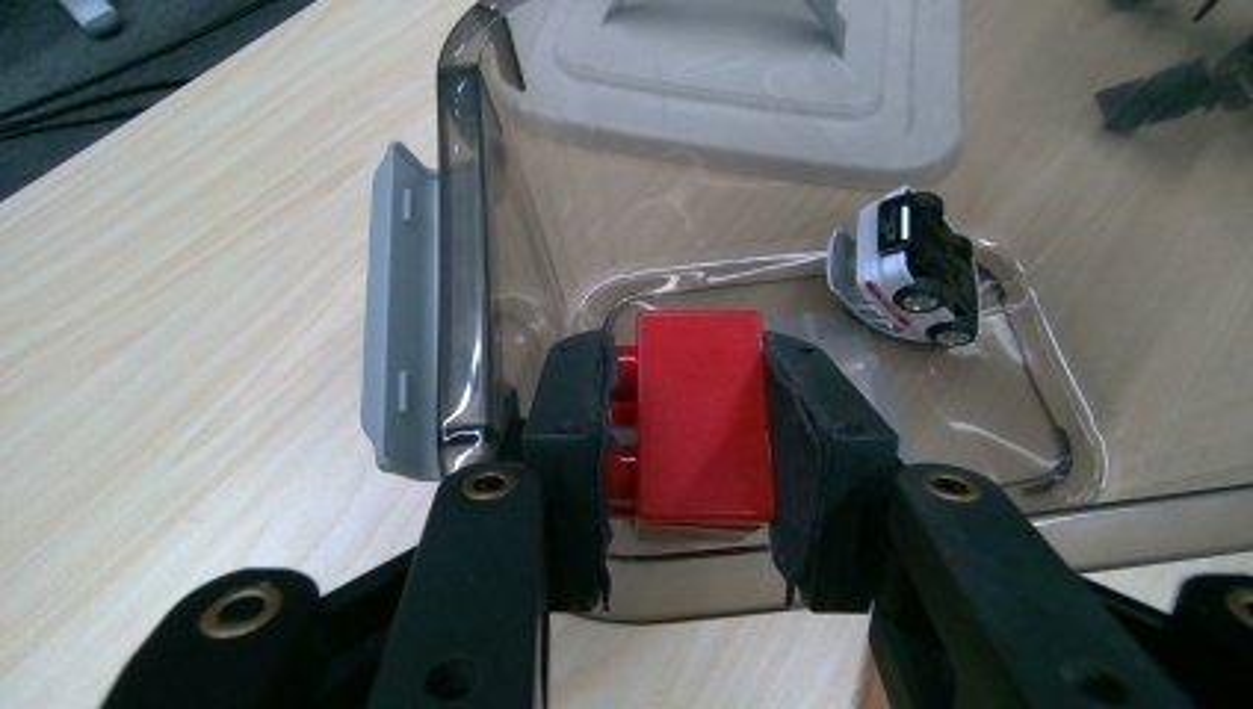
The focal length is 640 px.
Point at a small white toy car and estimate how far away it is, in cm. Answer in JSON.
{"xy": [908, 267], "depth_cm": 21.5}
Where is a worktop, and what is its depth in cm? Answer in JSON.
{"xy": [178, 296], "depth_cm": 28.2}
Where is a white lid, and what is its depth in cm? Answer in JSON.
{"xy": [740, 75], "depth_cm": 32.1}
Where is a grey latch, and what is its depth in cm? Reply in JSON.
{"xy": [403, 302], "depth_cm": 15.3}
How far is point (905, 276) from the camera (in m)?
0.215
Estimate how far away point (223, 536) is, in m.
0.237
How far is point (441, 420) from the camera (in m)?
0.118
